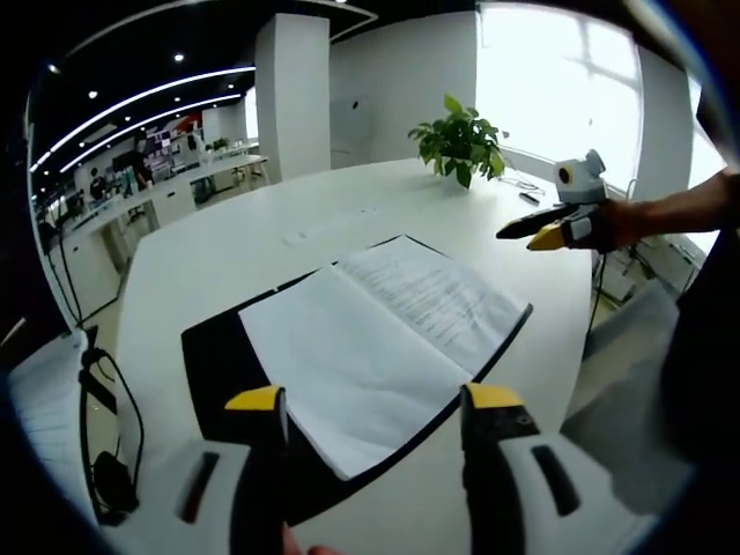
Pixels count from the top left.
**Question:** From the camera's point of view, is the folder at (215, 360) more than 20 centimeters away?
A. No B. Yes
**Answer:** B.

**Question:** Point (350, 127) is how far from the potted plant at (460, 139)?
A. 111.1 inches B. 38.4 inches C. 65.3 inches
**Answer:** A.

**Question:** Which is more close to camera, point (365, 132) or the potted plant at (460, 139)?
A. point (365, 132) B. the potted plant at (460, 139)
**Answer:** B.

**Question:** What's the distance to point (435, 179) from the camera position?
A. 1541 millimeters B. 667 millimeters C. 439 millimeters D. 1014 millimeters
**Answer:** D.

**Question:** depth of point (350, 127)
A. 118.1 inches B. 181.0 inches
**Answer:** A.

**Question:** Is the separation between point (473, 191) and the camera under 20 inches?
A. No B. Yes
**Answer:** A.

